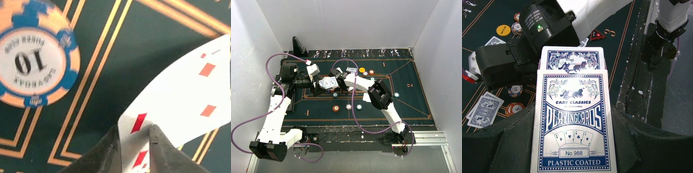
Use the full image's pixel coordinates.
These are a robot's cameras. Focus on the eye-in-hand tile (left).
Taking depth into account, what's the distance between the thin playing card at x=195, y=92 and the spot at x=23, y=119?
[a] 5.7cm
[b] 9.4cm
b
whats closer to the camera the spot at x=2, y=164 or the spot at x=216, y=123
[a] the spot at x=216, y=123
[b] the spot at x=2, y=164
b
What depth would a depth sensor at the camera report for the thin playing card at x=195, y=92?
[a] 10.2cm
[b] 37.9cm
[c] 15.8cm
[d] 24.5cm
c
